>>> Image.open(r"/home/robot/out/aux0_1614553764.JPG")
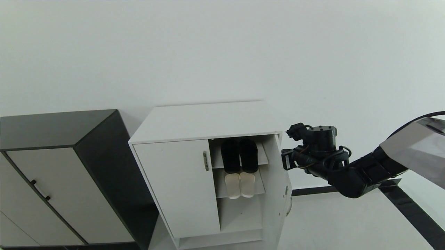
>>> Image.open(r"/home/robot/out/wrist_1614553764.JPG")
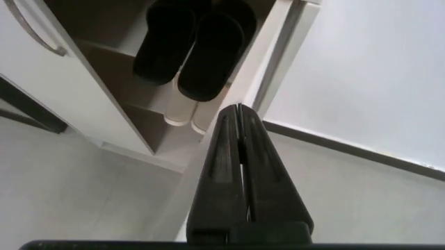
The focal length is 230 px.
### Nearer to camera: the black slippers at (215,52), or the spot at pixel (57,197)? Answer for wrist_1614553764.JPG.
The black slippers at (215,52)

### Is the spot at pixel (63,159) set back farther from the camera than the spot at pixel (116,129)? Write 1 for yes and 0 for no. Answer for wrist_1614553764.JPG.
1

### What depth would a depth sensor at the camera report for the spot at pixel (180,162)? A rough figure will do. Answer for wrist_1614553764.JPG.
Around 0.82 metres

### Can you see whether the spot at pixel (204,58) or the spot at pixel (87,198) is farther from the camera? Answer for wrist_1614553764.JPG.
The spot at pixel (87,198)

